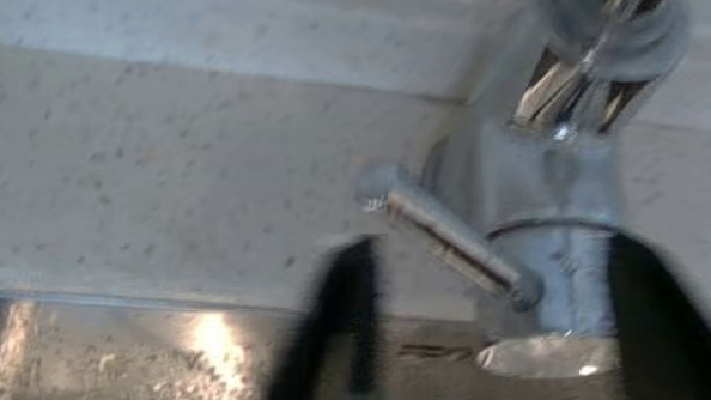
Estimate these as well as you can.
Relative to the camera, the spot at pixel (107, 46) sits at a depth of 292 millimetres.
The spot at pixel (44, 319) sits 267 millimetres from the camera.
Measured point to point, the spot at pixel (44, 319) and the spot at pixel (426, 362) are 143 millimetres apart.
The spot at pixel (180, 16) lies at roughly 283 millimetres from the camera.
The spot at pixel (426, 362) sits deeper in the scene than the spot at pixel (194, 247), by 44 millimetres.
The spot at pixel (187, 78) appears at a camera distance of 298 millimetres.
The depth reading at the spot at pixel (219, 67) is 299 millimetres.
